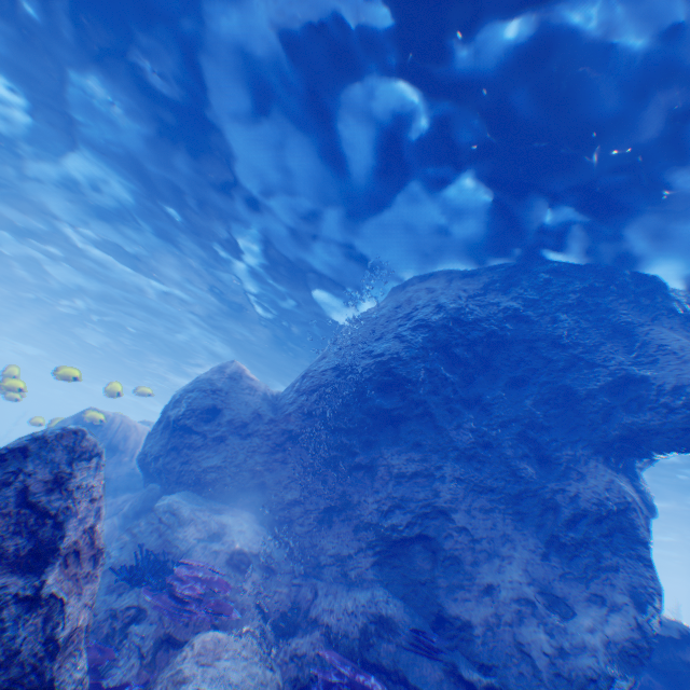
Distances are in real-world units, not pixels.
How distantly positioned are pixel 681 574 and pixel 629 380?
202ft

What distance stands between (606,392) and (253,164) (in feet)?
34.4

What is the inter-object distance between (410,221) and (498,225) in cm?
228

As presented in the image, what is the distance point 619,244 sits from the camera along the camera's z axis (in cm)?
846

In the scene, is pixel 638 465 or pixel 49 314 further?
pixel 49 314

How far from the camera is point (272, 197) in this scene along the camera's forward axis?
399 inches

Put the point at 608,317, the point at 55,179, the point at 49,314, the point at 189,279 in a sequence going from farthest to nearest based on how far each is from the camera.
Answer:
the point at 49,314 → the point at 189,279 → the point at 55,179 → the point at 608,317

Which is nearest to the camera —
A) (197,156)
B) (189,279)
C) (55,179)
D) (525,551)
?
(525,551)

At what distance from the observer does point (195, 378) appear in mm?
9742

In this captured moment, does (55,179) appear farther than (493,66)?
Yes

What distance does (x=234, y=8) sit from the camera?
21.3 feet

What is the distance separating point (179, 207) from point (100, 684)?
11.7 meters

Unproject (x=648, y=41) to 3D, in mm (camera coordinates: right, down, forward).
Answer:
(4780, -4780, 5434)

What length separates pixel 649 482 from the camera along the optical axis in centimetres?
2122

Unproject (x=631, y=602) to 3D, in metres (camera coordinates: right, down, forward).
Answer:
(4.91, 4.41, 5.92)

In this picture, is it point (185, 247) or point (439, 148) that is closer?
point (439, 148)

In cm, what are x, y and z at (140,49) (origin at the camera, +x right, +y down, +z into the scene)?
(-449, -650, 758)

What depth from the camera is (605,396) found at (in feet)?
26.1

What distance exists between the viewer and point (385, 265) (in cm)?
1129

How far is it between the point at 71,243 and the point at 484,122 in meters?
17.2

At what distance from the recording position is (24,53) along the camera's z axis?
8391mm

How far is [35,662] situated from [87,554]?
3.43ft

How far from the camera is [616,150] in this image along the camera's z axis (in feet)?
22.3
